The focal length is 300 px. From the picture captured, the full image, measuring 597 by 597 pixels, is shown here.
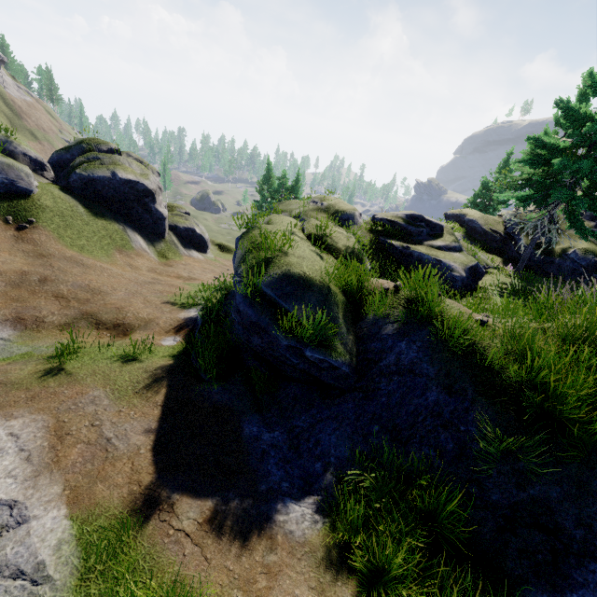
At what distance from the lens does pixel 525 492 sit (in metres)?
4.26

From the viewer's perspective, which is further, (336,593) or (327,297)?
(327,297)

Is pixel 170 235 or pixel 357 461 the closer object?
pixel 357 461

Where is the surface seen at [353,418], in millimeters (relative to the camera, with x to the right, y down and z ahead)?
(1100, 2416, 6016)

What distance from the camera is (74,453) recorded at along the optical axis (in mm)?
5008

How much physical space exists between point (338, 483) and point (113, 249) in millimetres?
16847

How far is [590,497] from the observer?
3.98 m

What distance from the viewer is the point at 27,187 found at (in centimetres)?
1371

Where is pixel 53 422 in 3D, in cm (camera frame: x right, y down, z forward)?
(-452, 228, 551)

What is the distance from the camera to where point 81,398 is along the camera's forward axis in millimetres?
6090

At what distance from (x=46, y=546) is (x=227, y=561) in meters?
2.33

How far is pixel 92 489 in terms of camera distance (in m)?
4.55

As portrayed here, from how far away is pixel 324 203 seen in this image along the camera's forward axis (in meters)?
16.3

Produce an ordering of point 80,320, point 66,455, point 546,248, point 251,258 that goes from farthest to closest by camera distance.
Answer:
1. point 546,248
2. point 80,320
3. point 251,258
4. point 66,455

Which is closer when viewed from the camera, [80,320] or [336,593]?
[336,593]

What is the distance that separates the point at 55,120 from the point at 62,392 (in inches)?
3852

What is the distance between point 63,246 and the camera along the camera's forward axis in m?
13.8

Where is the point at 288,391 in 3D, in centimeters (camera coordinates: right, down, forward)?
(-23, 216, 695)

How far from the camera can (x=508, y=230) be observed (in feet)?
74.5

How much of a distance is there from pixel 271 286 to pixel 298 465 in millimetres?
3513

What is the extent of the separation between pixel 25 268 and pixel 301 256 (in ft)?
36.7

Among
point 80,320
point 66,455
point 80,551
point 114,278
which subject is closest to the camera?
point 80,551

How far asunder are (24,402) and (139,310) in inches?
212
